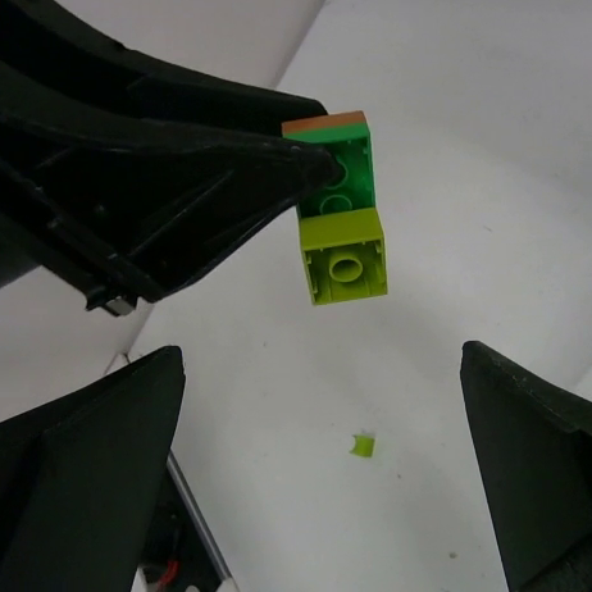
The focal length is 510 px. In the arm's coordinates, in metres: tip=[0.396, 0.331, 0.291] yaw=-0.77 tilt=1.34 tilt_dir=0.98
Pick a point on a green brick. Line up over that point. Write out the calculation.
Green brick: at (341, 245)
Where the gripper would land: (580, 434)
Gap right in the image ≈ -0.014 m
Gap up in the image ≈ 0.052 m
Image right, in the arm's axes = (cos(yaw), sin(yaw)) = (cos(-0.77), sin(-0.77)) = (0.718, -0.696)
Image up, in the arm's axes = (-sin(yaw), cos(yaw)) = (0.696, 0.718)
Move = gap right × image right + gap up × image up = -0.014 × (0.718, -0.696) + 0.052 × (0.696, 0.718) = (0.026, 0.047) m
New position = tip + move = (0.396, 0.331) + (0.026, 0.047) = (0.422, 0.378) m
Length of the move = √(0.026² + 0.047²) = 0.054 m
Lined up to begin with (within 0.02 m)? 0.054 ≥ 0.02, so no
